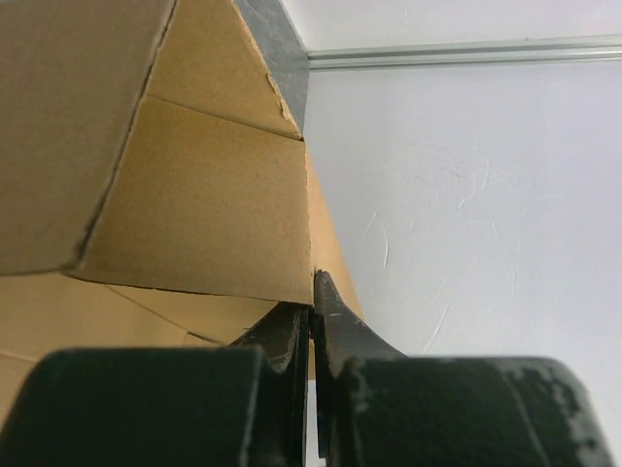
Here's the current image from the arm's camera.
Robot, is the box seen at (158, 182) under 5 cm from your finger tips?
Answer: No.
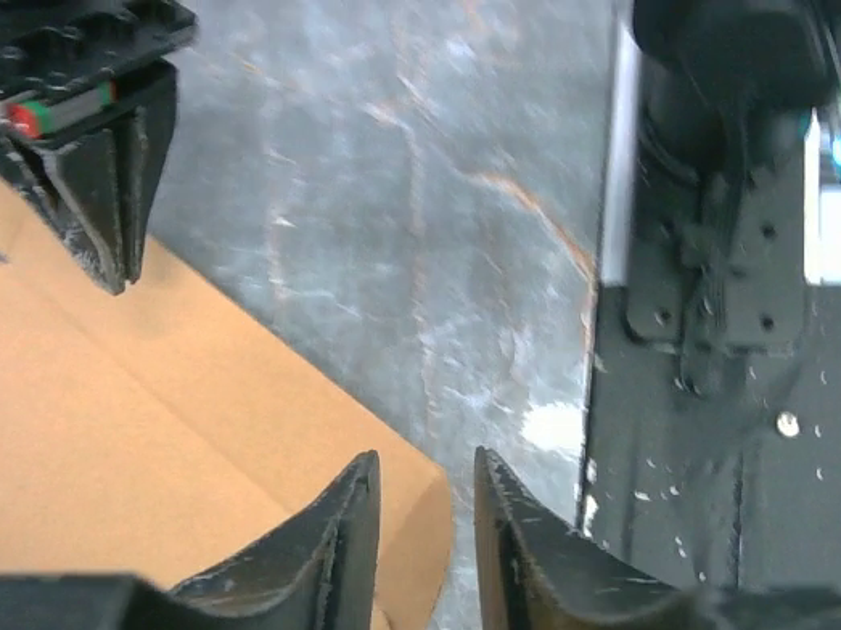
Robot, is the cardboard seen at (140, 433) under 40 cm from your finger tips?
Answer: Yes.
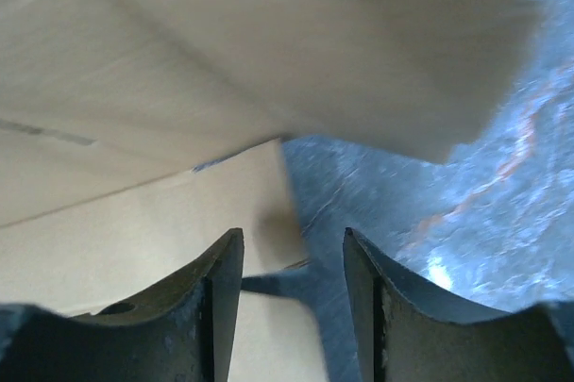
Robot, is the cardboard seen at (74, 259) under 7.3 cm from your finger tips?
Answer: No.
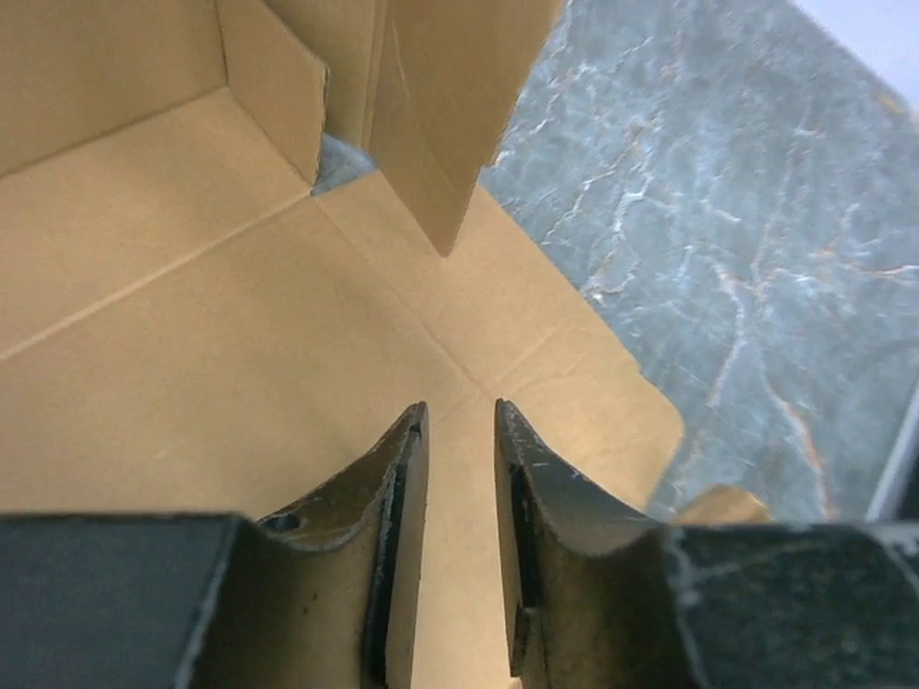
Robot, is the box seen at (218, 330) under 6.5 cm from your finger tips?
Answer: No.
